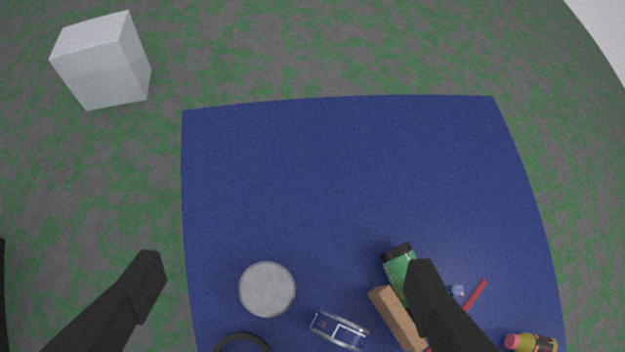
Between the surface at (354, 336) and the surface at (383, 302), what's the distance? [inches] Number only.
3.1
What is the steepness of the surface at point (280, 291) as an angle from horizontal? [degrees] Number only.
0
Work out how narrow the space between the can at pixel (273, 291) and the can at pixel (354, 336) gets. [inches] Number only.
1.5
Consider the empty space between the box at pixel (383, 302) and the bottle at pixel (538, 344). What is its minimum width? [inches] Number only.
8.2
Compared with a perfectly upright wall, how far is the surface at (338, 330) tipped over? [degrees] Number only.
74
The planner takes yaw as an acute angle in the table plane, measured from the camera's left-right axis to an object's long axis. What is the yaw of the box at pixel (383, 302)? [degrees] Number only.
58
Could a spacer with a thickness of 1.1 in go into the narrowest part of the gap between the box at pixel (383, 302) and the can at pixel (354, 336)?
Yes.
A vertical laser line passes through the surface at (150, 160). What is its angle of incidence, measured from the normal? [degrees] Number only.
0
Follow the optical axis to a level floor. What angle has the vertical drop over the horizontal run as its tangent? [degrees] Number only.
66
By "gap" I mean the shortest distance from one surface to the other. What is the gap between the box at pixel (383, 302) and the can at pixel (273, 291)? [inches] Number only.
4.7
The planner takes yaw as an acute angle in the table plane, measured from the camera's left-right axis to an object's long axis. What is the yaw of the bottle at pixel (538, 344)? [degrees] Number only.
21
